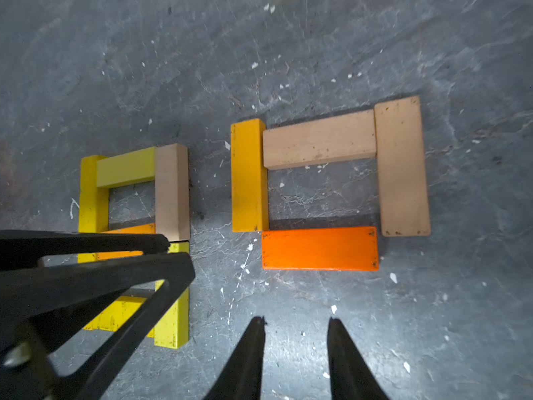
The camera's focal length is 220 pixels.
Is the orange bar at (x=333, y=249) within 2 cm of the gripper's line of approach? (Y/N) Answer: N
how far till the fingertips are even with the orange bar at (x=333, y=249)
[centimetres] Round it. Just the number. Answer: 7
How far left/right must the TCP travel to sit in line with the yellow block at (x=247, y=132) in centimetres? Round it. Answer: left 5
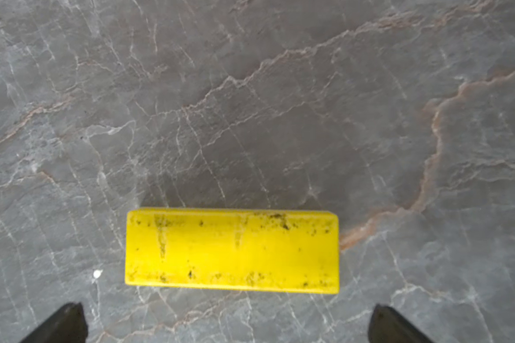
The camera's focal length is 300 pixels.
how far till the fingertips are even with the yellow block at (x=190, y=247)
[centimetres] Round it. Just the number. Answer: 3
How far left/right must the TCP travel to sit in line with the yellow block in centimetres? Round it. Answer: left 2
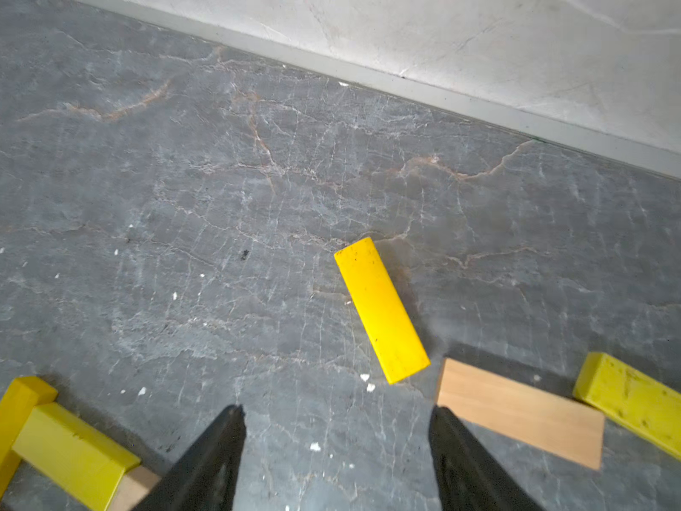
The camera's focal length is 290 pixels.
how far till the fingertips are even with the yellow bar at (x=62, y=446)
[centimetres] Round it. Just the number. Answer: 6
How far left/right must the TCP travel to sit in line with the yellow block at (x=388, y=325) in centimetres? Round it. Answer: right 3
